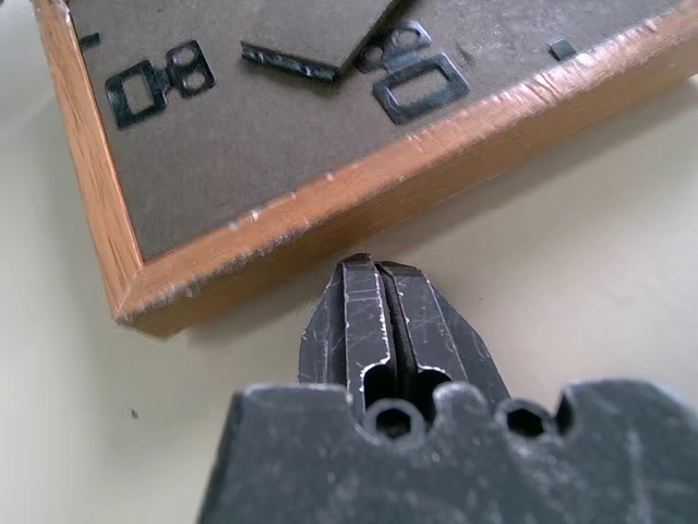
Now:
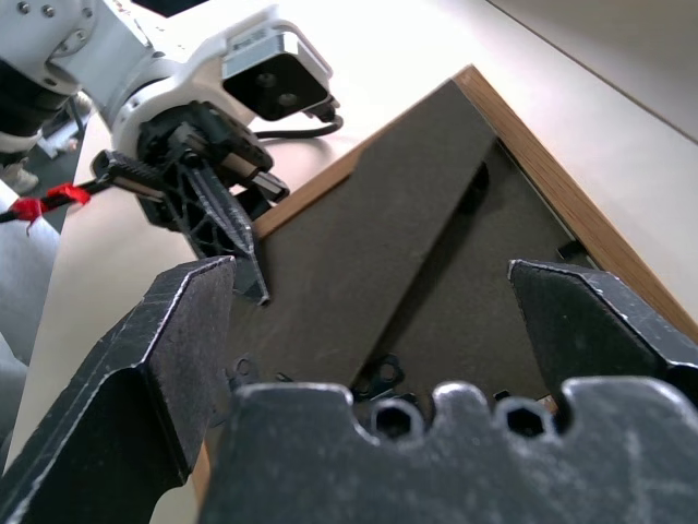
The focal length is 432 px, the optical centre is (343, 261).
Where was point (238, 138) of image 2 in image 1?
out of view
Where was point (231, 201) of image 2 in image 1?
out of view
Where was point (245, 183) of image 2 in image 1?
out of view
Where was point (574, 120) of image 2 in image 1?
out of view
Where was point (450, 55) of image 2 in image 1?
out of view
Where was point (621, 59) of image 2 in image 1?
out of view
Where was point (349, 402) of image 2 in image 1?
on the gripper
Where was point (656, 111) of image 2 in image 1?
out of view
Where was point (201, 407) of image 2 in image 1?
on the gripper
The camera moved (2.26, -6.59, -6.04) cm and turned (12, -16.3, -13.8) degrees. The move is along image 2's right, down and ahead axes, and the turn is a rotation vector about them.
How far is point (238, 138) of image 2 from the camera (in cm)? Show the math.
Same point in image 1: out of view, so can't triangulate
Estimated depth ≈ 19.3 cm
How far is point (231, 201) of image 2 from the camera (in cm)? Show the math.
Same point in image 1: out of view, so can't triangulate
Estimated depth ≈ 17.5 cm
